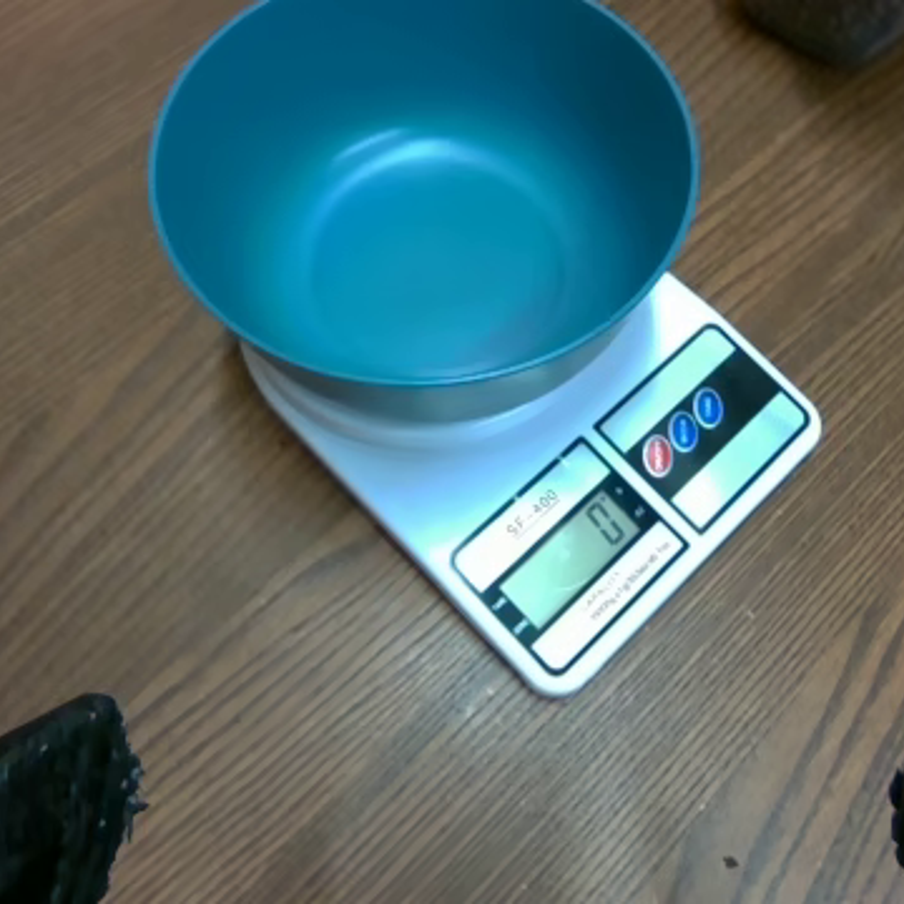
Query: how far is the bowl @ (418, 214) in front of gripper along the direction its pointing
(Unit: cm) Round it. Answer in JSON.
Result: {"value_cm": 26}
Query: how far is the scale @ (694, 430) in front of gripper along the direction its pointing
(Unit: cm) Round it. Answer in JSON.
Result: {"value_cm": 21}
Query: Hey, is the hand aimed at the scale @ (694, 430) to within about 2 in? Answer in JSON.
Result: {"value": false}
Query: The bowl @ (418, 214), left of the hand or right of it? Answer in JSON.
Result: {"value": "left"}
